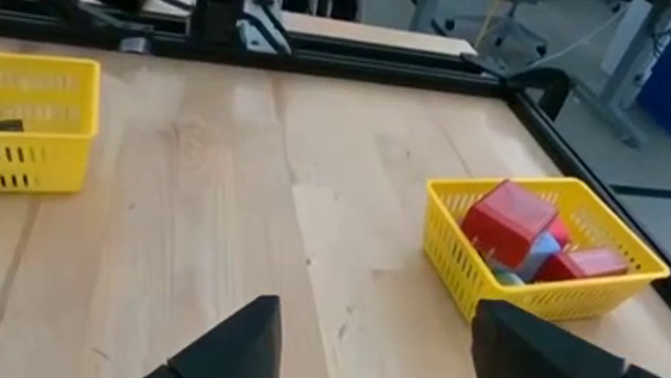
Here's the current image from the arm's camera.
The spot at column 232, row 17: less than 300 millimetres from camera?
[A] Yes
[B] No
B
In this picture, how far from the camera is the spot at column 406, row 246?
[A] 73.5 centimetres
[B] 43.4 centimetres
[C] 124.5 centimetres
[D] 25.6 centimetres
B
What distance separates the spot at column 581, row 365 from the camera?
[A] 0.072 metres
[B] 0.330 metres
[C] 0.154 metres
A
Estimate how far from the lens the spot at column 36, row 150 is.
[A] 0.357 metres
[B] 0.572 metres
A
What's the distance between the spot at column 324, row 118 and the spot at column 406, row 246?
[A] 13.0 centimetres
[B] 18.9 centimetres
B
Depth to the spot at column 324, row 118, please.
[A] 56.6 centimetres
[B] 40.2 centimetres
A
